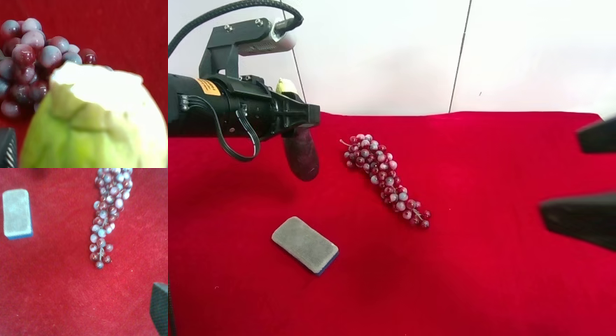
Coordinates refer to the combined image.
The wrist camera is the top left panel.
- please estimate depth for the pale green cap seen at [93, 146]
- 79 mm.
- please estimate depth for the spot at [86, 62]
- 325 mm.
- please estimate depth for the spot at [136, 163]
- 81 mm.
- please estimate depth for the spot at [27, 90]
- 307 mm.
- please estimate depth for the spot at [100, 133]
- 80 mm.
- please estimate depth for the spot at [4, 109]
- 319 mm.
